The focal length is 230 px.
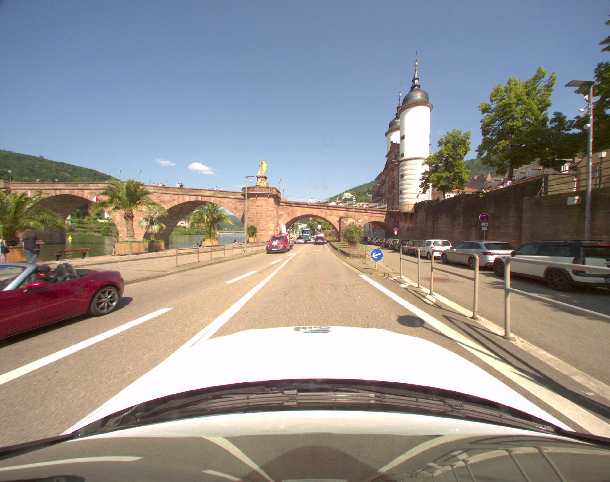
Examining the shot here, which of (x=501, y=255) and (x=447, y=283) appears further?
(x=501, y=255)

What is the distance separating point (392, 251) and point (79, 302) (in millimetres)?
26461

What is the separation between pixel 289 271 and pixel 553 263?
9010 mm

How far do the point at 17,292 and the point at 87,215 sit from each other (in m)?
17.5

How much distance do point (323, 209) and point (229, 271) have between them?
1315 inches

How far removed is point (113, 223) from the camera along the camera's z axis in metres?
45.3

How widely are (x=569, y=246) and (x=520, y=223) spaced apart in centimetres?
739

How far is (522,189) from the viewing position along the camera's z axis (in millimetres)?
12498

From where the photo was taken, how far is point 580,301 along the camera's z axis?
5376 millimetres

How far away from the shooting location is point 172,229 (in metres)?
52.9

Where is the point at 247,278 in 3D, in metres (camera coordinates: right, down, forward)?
(-2.43, 1.51, 8.98)

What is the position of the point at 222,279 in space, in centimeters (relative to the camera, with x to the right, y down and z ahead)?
(-334, 153, 884)

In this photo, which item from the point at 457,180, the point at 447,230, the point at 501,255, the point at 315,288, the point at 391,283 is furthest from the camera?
the point at 457,180

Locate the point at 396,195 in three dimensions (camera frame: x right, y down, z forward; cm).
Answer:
(1613, -805, 4237)

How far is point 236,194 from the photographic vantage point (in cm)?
4385

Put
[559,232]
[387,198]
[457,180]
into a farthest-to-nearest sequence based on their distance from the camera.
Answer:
[387,198], [457,180], [559,232]

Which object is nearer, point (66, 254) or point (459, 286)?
point (459, 286)

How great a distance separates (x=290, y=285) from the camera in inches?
299

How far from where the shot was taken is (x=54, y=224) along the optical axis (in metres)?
14.0

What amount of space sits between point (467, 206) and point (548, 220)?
749 cm

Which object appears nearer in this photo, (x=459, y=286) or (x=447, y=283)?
(x=459, y=286)

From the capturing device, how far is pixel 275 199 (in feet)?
134

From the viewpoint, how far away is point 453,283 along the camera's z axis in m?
7.79
